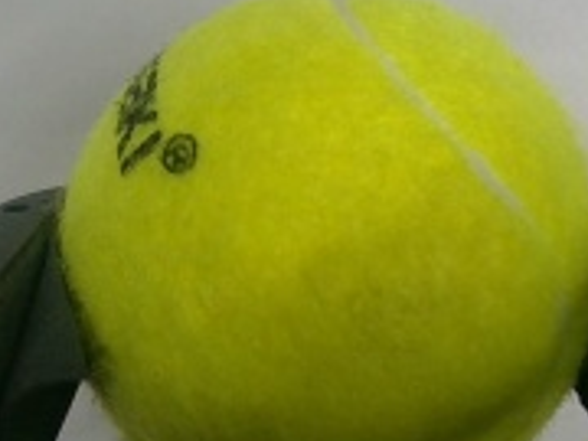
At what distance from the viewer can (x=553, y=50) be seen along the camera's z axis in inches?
6.26

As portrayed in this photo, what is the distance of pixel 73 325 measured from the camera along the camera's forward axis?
84 millimetres

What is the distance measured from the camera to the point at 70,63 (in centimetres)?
14.6

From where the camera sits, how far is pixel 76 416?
0.152 metres

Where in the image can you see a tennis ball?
(331, 256)

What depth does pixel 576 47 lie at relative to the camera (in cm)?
16.0

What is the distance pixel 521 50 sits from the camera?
0.519 feet

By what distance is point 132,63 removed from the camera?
14.7 cm

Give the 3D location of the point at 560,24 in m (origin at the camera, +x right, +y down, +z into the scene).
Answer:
(0.058, -0.042, 0.159)

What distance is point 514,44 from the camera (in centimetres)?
15.8
